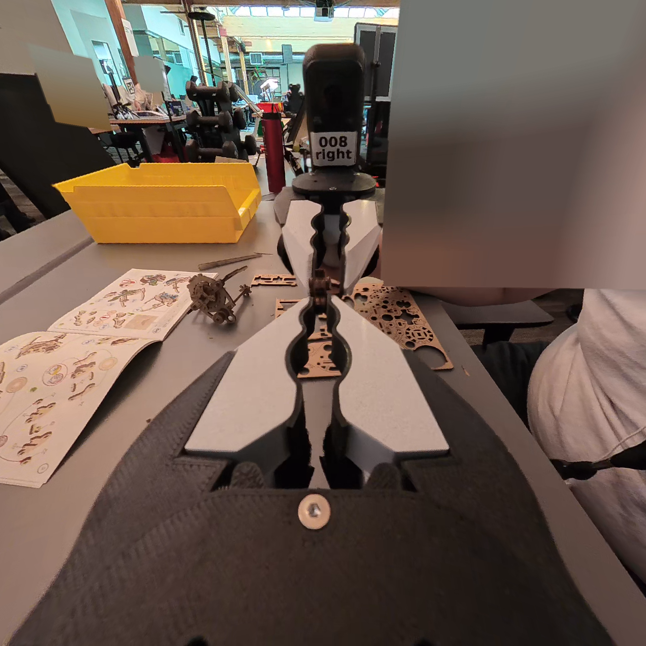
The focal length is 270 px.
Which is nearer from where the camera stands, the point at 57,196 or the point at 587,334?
the point at 587,334

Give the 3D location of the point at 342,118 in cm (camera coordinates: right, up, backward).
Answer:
(1.6, 16.2, -21.4)

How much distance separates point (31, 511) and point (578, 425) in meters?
0.461

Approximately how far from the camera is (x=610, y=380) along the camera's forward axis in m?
0.251

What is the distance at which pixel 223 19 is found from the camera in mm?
4901

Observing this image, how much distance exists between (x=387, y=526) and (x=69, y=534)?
0.735ft

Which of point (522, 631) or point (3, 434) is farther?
point (3, 434)

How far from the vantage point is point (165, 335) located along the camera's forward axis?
305 mm

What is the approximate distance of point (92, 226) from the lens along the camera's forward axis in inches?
19.08

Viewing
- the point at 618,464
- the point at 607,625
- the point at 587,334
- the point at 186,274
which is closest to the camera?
the point at 607,625

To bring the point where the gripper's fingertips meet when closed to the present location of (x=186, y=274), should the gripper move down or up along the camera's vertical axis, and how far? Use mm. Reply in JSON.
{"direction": "up", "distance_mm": 61}

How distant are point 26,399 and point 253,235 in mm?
410

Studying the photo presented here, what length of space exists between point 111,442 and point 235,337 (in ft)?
0.457

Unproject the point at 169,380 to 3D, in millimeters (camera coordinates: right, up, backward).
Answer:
(-147, -55, -259)

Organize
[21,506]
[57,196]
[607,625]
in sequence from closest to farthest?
1. [607,625]
2. [21,506]
3. [57,196]

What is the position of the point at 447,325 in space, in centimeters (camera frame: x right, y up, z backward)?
(15.0, -0.3, -32.6)

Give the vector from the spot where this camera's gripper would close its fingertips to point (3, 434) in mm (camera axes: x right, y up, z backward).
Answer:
(-247, -101, -57)

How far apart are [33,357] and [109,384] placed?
3.63 inches

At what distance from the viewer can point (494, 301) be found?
426 millimetres

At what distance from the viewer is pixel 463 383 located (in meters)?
0.258

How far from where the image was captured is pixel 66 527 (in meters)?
0.168

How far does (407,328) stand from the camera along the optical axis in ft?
1.037

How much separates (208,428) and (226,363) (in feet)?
0.083

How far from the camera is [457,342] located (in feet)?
0.990

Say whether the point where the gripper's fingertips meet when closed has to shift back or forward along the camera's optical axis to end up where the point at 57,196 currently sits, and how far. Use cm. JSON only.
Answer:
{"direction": "forward", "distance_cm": 63.2}

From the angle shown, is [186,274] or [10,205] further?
[10,205]

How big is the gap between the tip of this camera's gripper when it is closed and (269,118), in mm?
896
